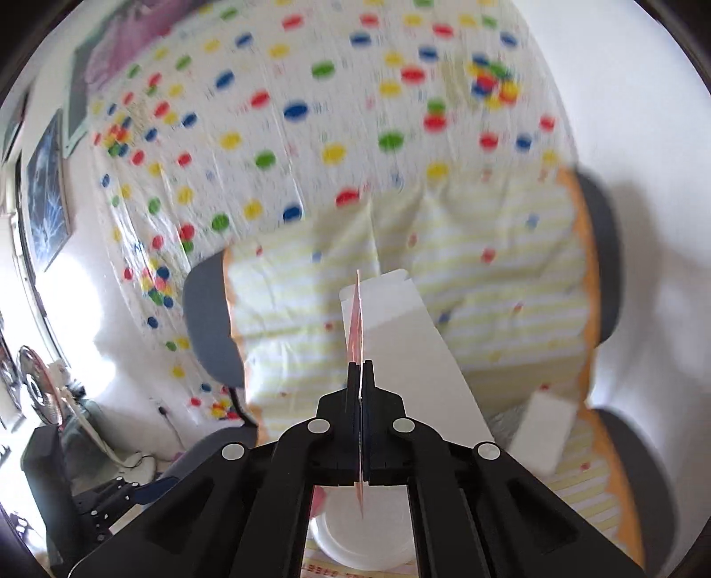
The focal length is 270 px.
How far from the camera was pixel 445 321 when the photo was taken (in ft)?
1.136

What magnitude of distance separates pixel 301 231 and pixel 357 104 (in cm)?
34.0

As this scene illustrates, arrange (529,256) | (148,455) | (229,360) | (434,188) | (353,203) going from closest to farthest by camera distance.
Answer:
(529,256)
(434,188)
(353,203)
(229,360)
(148,455)

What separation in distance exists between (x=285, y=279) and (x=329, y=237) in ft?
0.303

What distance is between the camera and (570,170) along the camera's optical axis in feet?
0.871

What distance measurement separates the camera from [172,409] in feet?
2.718

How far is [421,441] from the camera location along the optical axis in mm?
71

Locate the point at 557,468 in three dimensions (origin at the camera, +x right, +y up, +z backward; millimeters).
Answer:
(259, -215, -234)

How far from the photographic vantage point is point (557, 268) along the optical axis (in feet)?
0.935

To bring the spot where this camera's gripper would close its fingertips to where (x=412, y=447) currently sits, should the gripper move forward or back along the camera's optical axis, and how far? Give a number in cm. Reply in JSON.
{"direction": "back", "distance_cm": 5.9}

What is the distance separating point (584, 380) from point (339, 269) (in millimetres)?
410

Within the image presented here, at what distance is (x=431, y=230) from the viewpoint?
33.6 centimetres

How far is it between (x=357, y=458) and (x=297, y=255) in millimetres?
342

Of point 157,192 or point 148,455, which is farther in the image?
point 148,455

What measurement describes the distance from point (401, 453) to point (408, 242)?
11.97 inches

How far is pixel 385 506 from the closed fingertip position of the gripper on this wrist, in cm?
16.1

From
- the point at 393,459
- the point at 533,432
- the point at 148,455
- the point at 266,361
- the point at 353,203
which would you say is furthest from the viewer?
the point at 148,455

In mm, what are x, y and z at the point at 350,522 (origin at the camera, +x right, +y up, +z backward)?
(-7, -197, -187)

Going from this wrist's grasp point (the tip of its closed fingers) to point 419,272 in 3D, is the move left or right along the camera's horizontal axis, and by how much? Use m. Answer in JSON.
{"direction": "right", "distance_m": 0.076}

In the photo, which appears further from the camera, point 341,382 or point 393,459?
point 341,382

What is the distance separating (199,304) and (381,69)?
0.638 m

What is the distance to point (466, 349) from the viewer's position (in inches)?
13.76

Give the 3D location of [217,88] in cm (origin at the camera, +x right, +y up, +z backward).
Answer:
(-34.1, 51.8, -43.7)

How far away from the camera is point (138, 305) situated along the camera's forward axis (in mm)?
662

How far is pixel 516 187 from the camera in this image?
0.297 m

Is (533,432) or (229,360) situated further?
(229,360)

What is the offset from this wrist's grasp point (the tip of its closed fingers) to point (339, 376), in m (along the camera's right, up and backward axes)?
(-0.030, -0.072, -0.266)
